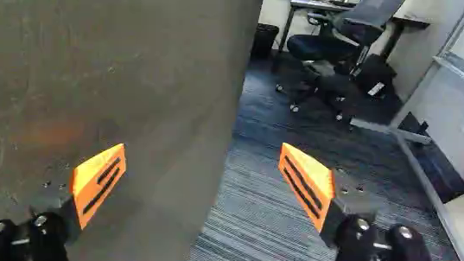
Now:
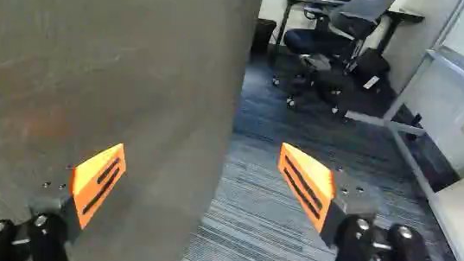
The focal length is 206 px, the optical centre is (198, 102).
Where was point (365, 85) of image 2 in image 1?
[369, 92]
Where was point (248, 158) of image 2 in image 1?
[251, 166]
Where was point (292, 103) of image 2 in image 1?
[296, 109]
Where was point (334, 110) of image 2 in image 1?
[339, 117]
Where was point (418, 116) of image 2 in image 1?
[425, 124]
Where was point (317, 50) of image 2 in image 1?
[321, 56]
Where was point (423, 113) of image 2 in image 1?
[430, 121]
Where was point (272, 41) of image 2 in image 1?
[275, 47]
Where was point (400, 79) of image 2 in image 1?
[406, 87]
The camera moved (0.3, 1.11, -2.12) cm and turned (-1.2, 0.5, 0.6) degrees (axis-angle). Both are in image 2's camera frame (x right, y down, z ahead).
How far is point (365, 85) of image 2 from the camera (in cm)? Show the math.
In image 1: (369, 92)
Lens distortion: small
Without the rotation = (369, 92) rotated by (1.2, -0.5, -0.6) degrees = (366, 86)
Parallax in x = 366 - 365 = 1 px, too small to triangulate
Depth ≈ 211.0 cm
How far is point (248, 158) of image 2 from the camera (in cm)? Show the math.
In image 1: (251, 166)
Lens distortion: small
Without the rotation = (251, 166) rotated by (1.2, -0.5, -0.6) degrees = (249, 161)
Parallax in y = 161 - 158 = 3 px, too small to triangulate
Depth ≈ 127.8 cm
